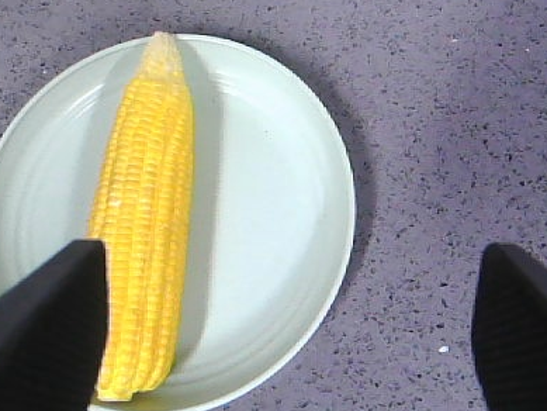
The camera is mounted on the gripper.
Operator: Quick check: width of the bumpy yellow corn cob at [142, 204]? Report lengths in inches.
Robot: 1.8 inches
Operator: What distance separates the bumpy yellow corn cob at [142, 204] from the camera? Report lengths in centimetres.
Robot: 32.8 centimetres
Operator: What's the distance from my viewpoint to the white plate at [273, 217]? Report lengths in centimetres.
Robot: 36.4 centimetres
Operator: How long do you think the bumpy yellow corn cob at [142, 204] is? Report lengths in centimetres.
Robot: 18.2 centimetres
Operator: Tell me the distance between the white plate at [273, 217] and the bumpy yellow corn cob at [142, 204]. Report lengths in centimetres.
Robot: 7.1 centimetres
